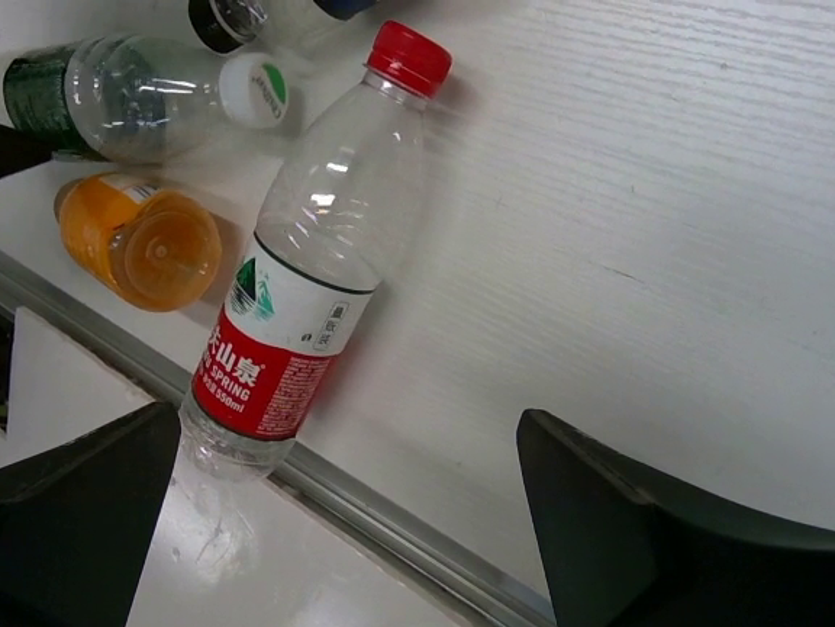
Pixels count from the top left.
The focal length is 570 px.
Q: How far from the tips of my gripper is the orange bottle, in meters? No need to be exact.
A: 0.19
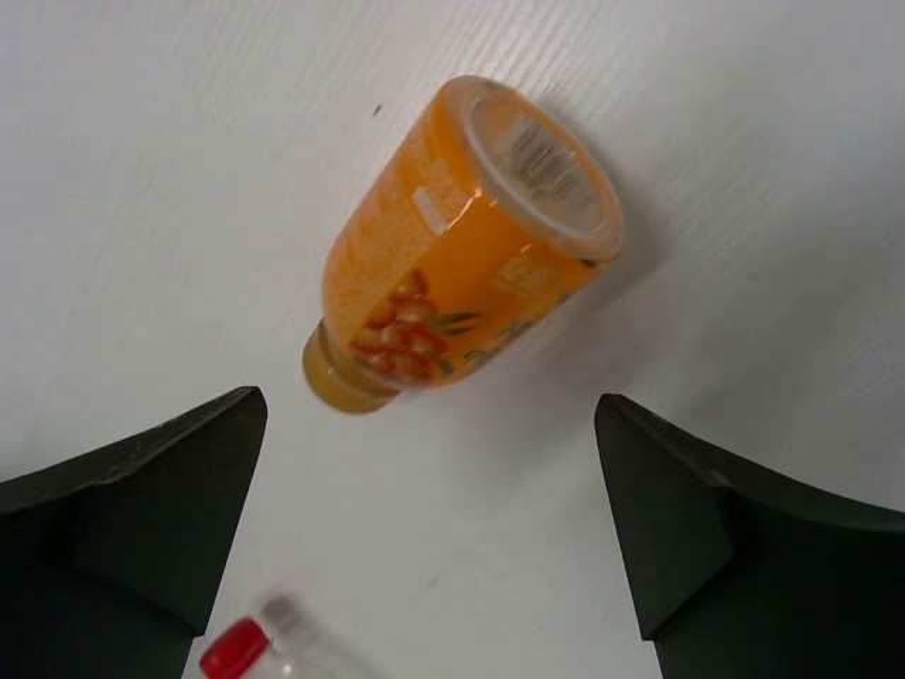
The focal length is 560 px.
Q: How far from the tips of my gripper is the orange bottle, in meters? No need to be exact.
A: 0.05
